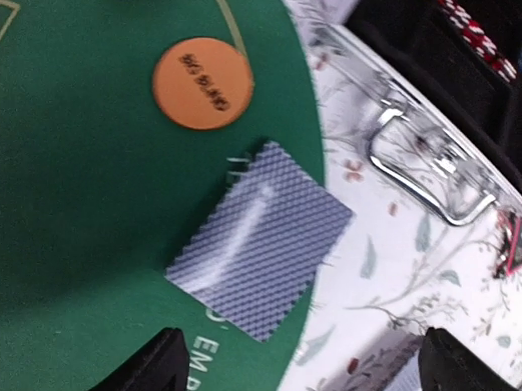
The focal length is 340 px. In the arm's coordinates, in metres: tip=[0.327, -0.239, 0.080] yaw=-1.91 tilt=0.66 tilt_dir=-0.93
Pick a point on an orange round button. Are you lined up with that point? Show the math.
Orange round button: at (201, 80)
Where the gripper would land if lowered vertically: (246, 292)
Gap right in the image ~ -0.024 m
Gap up in the image ~ 0.104 m
Image right, in the arm's axes = (cos(yaw), sin(yaw)) = (cos(-1.91), sin(-1.91)) = (-0.333, -0.943)
Image up, in the arm's axes = (-sin(yaw), cos(yaw)) = (0.943, -0.333)
Move = gap right * image right + gap up * image up = -0.024 * (-0.333, -0.943) + 0.104 * (0.943, -0.333) = (0.106, -0.012) m
New position = tip + move = (0.327, -0.239) + (0.106, -0.012) = (0.433, -0.251) m
Length of the move = sqrt(0.106**2 + (-0.012)**2) = 0.107 m
Lined up (within 0.02 m)? 0.107 >= 0.02, so no
